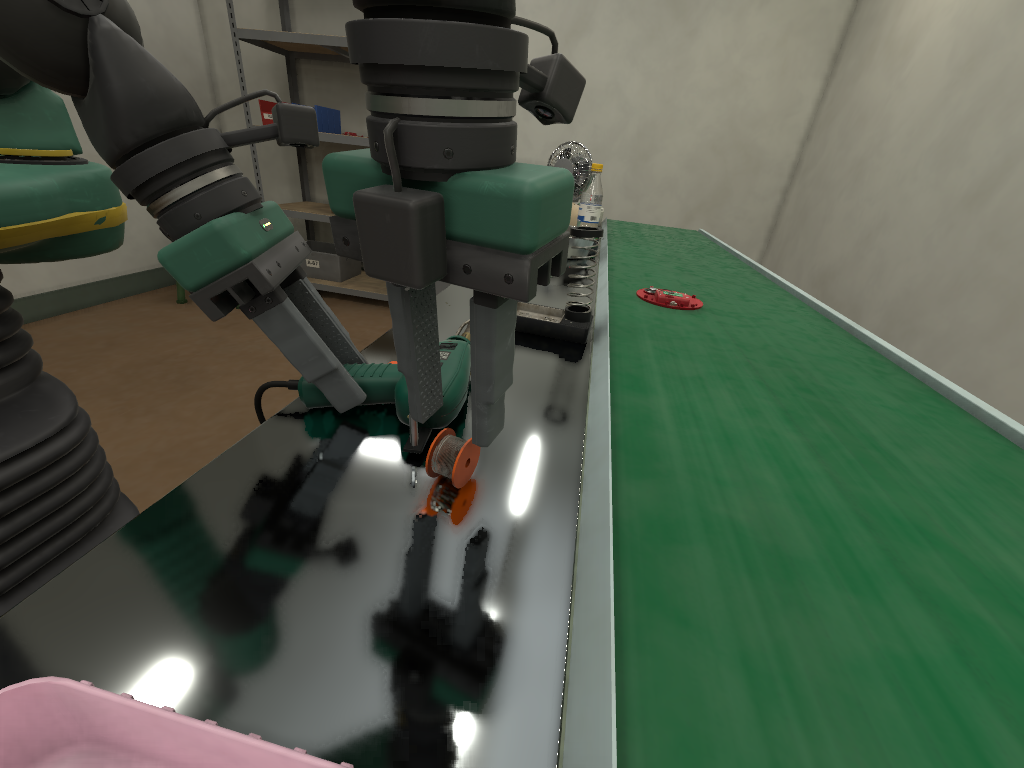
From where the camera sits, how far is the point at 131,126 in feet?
0.77

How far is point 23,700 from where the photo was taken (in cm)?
13.3

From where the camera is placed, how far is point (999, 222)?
1.10 metres

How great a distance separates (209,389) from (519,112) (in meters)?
2.18

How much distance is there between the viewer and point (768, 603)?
0.22m

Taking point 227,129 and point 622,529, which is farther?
point 227,129

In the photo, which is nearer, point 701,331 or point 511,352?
point 511,352

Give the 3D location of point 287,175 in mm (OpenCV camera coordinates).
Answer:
(-1542, -1432, 2904)

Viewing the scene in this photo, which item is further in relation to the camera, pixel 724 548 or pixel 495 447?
pixel 495 447

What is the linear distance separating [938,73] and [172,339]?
3.21 m

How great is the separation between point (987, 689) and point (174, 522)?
0.42 meters

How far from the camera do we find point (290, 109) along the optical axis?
0.897ft

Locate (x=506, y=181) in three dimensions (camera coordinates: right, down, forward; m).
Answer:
(-0.002, -0.077, 0.161)

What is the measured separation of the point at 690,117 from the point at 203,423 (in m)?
2.75

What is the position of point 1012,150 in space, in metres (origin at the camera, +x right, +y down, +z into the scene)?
(1.298, -0.606, 1.096)

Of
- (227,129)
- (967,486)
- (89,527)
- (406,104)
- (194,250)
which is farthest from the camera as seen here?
(227,129)

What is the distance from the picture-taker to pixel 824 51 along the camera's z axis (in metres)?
2.10

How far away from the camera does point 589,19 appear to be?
87.57 inches

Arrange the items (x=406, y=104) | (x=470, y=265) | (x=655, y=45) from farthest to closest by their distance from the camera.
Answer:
1. (x=655, y=45)
2. (x=470, y=265)
3. (x=406, y=104)

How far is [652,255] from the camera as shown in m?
1.15

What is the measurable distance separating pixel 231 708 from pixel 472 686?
0.314ft

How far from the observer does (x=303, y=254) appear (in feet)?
1.11

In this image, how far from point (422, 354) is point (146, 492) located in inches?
54.45
